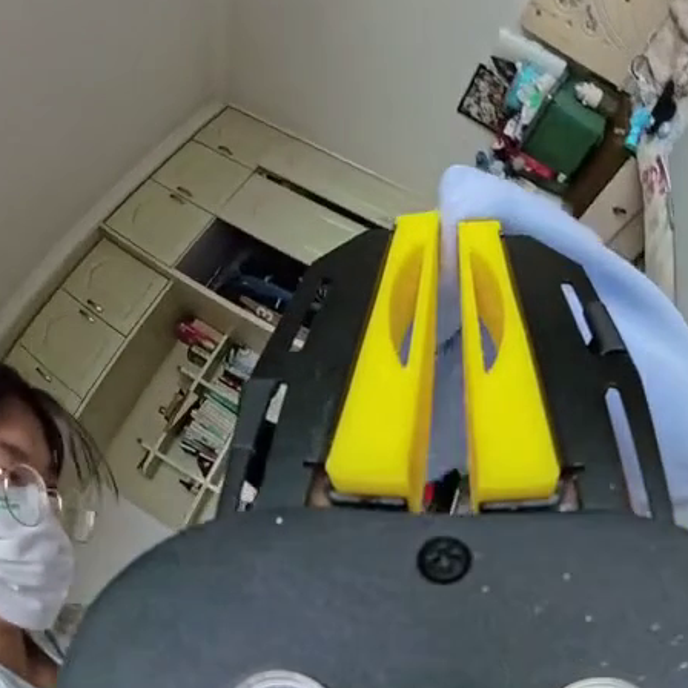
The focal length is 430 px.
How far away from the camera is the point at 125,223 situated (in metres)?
3.016

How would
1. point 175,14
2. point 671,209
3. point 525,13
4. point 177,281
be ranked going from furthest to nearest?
point 177,281, point 175,14, point 525,13, point 671,209

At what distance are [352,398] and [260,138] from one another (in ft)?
12.244

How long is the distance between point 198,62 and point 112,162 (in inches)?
38.96

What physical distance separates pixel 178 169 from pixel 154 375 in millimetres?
1666

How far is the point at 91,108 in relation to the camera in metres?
2.284

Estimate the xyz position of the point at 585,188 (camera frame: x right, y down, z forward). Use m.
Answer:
(1.243, -0.774, 1.875)

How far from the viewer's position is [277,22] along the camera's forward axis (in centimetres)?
246.5

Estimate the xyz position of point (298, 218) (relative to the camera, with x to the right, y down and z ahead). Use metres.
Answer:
(-0.360, -0.909, 3.149)

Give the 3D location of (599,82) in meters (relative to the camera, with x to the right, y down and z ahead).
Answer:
(1.327, -1.355, 1.697)

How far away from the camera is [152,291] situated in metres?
3.073

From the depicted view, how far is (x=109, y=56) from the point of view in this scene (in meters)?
2.101

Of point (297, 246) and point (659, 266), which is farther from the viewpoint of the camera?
point (297, 246)

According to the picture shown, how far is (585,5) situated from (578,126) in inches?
26.07

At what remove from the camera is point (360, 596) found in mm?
51

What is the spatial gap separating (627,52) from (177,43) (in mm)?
2912

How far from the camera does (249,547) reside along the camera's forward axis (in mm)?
58

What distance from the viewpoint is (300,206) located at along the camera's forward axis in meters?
3.186

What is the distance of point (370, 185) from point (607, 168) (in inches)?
76.73

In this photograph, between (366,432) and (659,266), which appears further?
(659,266)

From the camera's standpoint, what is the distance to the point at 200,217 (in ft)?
10.126

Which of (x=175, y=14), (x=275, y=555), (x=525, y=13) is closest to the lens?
(x=275, y=555)
